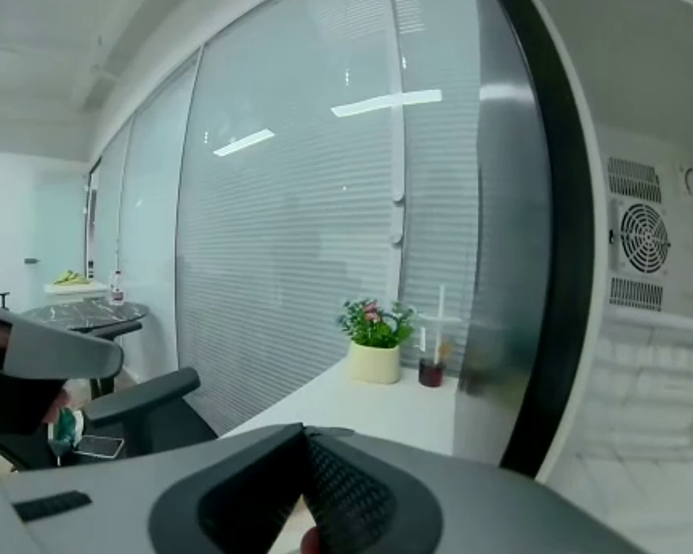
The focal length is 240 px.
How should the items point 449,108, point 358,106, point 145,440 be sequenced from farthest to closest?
point 358,106, point 449,108, point 145,440

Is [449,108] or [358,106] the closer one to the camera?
[449,108]

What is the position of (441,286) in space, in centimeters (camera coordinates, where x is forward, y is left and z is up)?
(50.3, -19.9, -1.8)

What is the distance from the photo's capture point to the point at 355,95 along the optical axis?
667 millimetres

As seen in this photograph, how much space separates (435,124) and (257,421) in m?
0.76

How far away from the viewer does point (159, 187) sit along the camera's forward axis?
1134mm

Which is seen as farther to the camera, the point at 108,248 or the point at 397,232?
the point at 108,248

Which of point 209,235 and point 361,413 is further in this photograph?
point 209,235

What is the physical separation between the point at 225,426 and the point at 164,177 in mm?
1399

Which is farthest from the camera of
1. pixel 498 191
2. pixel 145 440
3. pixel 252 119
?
pixel 252 119

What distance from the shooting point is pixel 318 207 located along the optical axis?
0.72 metres

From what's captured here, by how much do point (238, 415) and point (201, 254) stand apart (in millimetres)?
738

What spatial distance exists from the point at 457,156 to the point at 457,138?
4.8cm

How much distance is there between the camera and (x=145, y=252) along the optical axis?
1211 millimetres

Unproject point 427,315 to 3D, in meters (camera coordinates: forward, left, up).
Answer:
(0.516, -0.175, -0.080)

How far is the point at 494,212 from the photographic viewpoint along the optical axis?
9.34 inches

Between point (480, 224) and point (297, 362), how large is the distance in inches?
25.22

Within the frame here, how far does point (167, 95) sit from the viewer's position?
46.07 inches

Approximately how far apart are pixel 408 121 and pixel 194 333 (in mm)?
1177

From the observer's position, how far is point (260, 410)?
817 mm

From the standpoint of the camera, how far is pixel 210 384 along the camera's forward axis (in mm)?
941

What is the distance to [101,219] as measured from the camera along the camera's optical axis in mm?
1751

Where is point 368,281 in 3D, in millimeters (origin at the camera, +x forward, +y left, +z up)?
(659, -59, -12)
